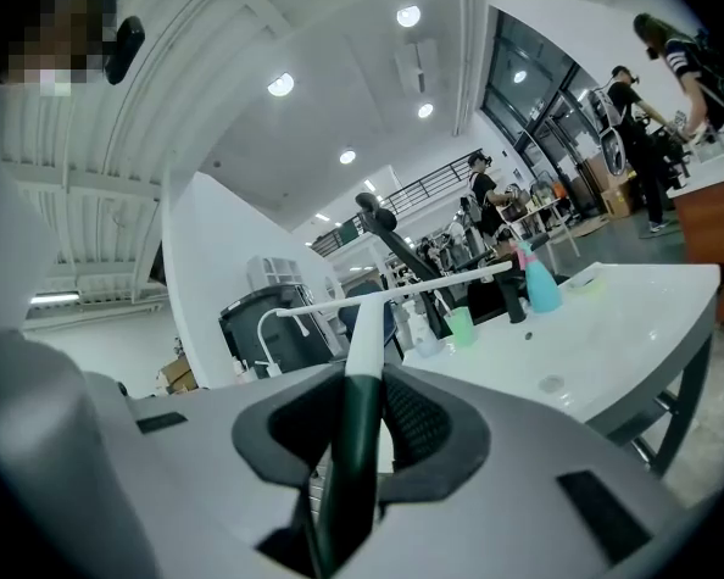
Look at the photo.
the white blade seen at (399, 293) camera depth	0.2 metres
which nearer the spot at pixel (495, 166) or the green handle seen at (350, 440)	The green handle seen at (350, 440)
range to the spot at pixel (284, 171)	4.5 metres
